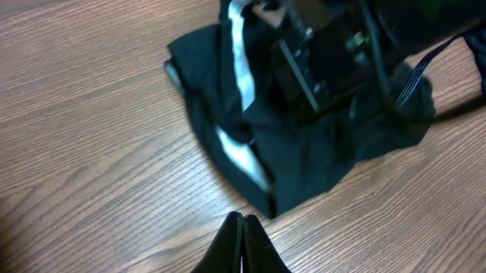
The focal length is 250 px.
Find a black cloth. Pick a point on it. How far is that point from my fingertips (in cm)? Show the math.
Where the fingertips would meet: pixel (241, 224), depth ≈ 9.5 cm
Black cloth: pixel (307, 154), depth ≈ 30.4 cm
Forward = object depth − fingertip depth = 30.4 − 9.5 = 20.9 cm
Right of the fingertips ≈ 7.9 cm
Down from the fingertips ≈ -1.3 cm
Straight-line distance = √(forward² + right² + down²) = √(20.9² + 7.9² + (-1.3)²) = 22.4 cm
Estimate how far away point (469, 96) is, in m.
0.406
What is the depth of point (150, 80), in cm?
33.7
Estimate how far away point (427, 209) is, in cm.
32.6
